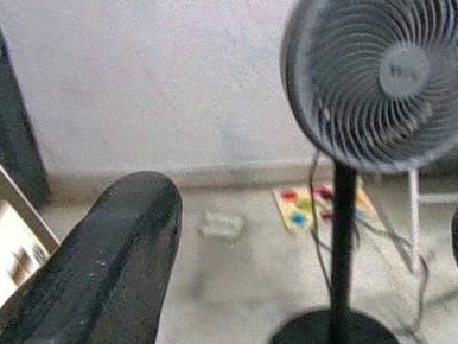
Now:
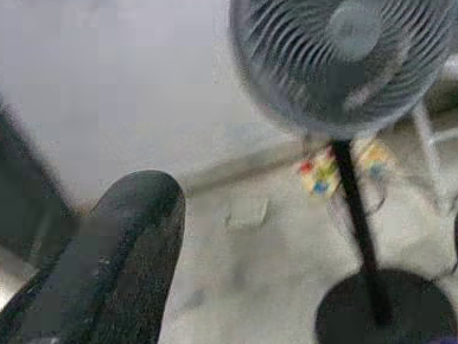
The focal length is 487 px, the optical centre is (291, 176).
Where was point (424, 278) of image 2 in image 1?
[384, 329]
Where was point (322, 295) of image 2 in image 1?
[277, 325]
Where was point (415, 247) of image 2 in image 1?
[380, 298]
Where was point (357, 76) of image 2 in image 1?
[387, 116]
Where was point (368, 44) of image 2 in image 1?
[409, 89]
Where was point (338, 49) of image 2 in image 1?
[381, 86]
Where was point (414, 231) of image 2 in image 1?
[382, 283]
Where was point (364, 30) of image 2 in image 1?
[410, 75]
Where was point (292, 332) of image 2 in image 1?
out of view
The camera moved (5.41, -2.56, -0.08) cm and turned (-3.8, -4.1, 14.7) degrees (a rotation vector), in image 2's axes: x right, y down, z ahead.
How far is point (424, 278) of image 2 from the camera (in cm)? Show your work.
Match in image 1: (384, 329)
Lens distortion: small
Without the rotation = (384, 329) rotated by (3.8, 4.1, -14.7) degrees = (450, 264)
Shift in x = 450 - 424 = 26 px
Pixels from centre = 450 - 291 = 159 px
Depth = (focal length * move right - pixels from centre * move ahead) / shift = (487 * 5.41 - 159 * (-0.08)) / 26 = (2634.67 - (-12.72)) / 26 = 2647.39 / 26 = 101.8 cm
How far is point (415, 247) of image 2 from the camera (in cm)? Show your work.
Match in image 1: (380, 298)
Lens distortion: small
Without the rotation = (380, 298) rotated by (3.8, 4.1, -14.7) degrees = (439, 235)
Shift in x = 439 - 415 = 24 px
Pixels from centre = 439 - 291 = 148 px
Depth = (focal length * move right - pixels from centre * move ahead) / shift = (487 * 5.41 - 148 * (-0.08)) / 24 = (2634.67 - (-11.84)) / 24 = 2646.51 / 24 = 110.3 cm
